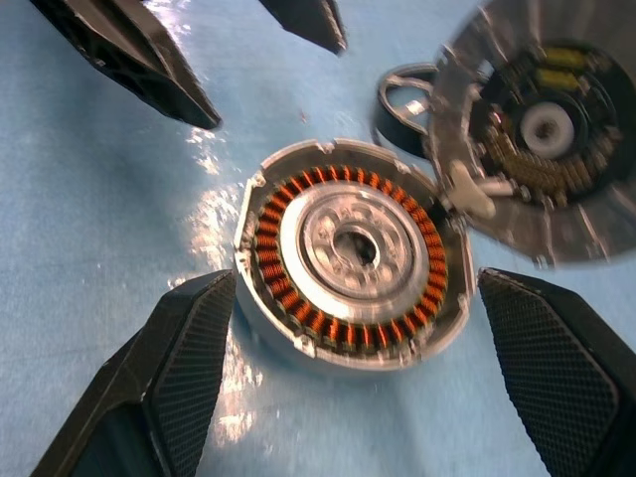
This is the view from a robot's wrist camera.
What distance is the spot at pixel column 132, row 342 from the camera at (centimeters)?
About 6.9 centimeters.
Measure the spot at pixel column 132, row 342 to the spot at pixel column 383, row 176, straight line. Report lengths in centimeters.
About 13.5 centimeters.
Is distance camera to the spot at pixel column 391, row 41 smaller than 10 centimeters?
no
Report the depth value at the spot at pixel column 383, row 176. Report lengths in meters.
Close to 0.178 meters.
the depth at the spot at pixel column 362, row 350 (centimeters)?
Its depth is about 13.7 centimeters.
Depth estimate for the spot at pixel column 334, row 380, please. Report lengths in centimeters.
Roughly 15.6 centimeters from the viewpoint.
